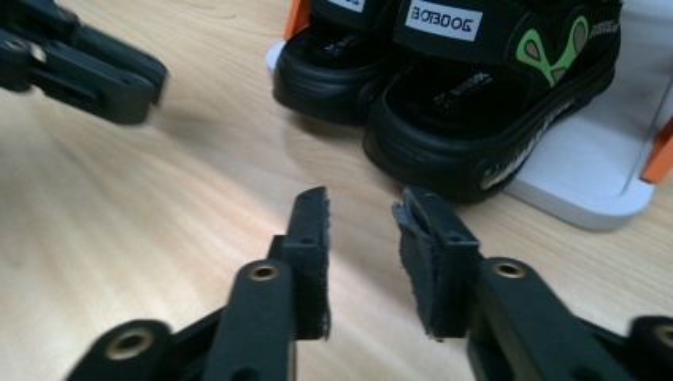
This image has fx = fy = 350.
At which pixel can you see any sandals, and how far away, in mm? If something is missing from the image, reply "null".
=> <476, 102>, 153mm
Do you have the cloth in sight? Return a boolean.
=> False
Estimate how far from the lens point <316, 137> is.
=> About 212mm.
